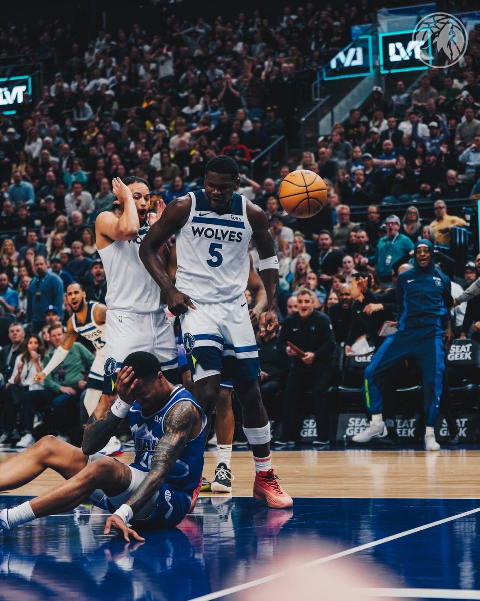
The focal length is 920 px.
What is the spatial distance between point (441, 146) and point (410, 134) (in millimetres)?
586

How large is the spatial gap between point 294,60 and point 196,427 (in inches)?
623

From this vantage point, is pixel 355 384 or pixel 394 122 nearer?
pixel 355 384

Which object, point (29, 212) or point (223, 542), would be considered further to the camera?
point (29, 212)

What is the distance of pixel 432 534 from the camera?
4473 millimetres

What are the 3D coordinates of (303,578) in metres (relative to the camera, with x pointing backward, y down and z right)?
(-3.59, 1.09, 0.25)

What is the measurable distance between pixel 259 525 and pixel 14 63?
72.7 ft

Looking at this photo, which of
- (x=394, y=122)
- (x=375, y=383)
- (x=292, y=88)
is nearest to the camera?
(x=375, y=383)

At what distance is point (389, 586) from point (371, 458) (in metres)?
5.56

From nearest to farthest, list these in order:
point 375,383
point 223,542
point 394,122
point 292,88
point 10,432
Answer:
point 223,542, point 375,383, point 10,432, point 394,122, point 292,88

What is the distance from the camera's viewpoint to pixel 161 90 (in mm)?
21219

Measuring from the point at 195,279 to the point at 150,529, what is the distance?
1.74m

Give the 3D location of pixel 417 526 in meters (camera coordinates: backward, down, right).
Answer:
(-4.73, 1.17, 0.92)

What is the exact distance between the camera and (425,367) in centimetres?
1009

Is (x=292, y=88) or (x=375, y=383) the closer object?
(x=375, y=383)

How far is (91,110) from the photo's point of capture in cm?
2197

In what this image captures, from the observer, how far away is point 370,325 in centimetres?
1105

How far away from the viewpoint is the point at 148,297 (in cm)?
667

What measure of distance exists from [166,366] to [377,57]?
526 inches

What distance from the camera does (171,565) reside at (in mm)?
3900

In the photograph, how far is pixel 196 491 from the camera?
5414 mm

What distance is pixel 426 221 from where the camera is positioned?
44.8ft

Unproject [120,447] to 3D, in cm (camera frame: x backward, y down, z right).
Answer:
(-941, 151, -123)
